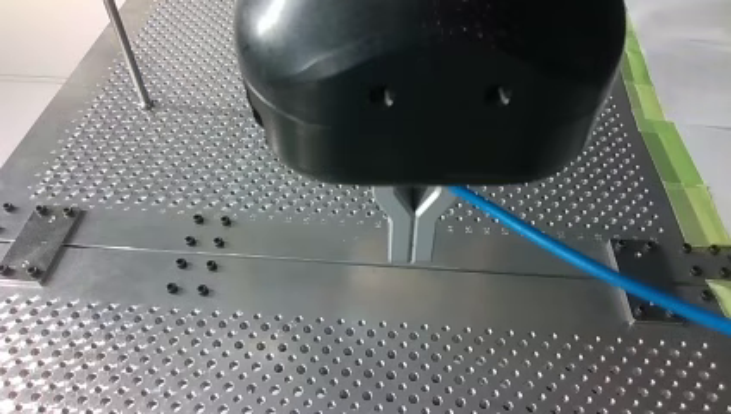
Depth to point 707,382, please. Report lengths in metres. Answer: 0.466 m
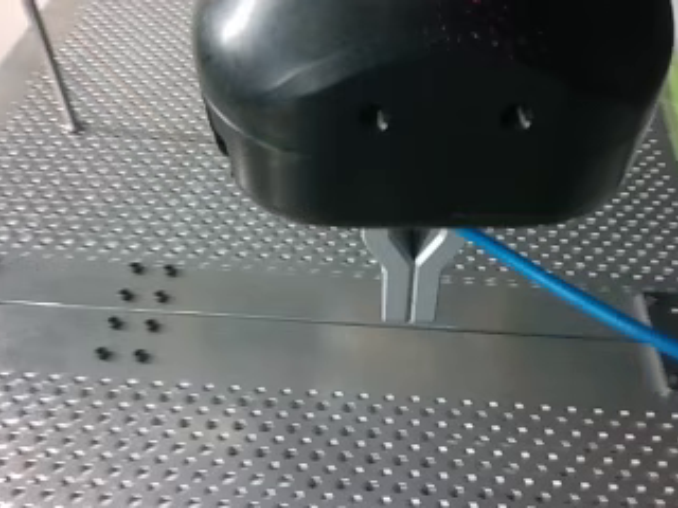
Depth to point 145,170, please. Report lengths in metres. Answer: 0.670 m
